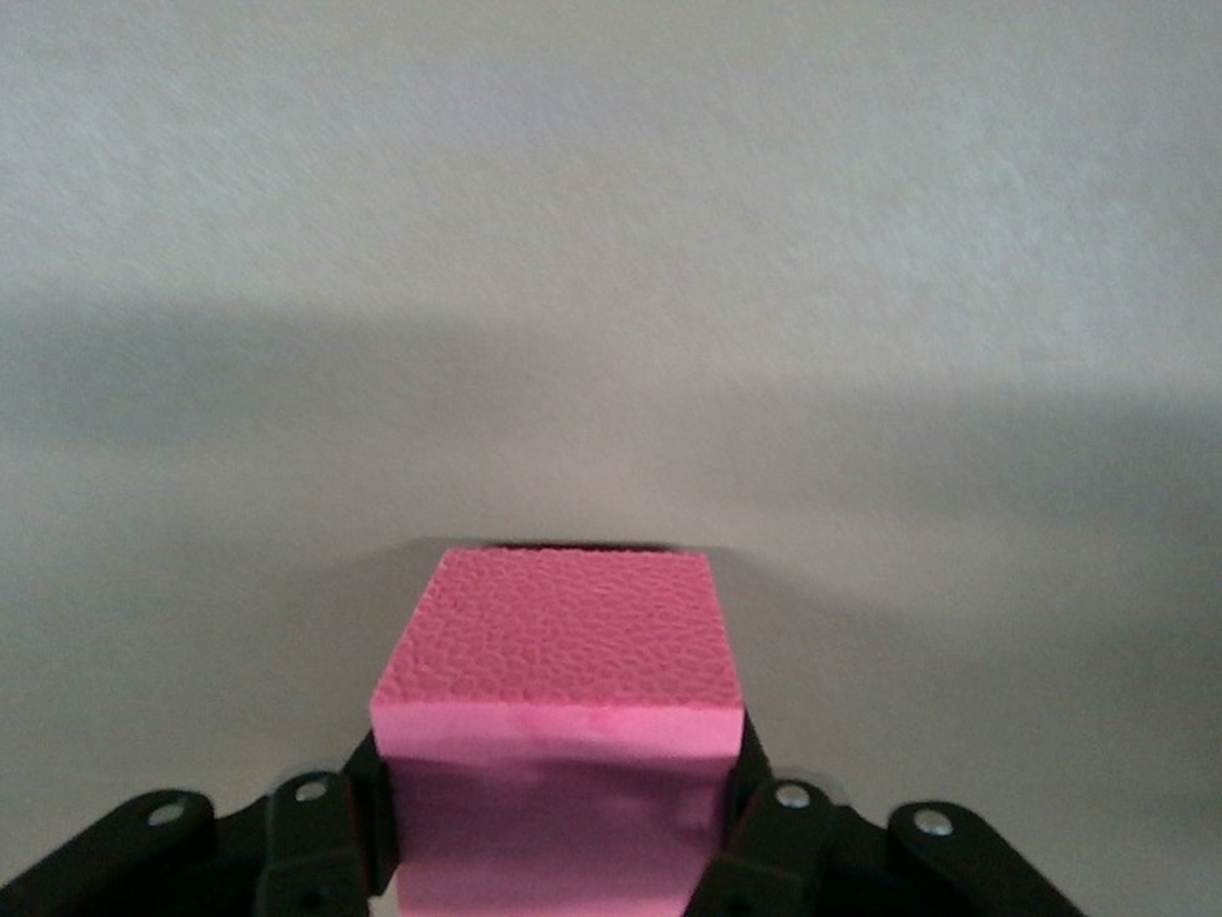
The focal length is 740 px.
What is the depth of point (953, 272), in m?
0.17
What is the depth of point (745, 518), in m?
0.18
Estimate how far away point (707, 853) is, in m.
0.13
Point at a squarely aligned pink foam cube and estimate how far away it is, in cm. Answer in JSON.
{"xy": [558, 698], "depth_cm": 11.9}
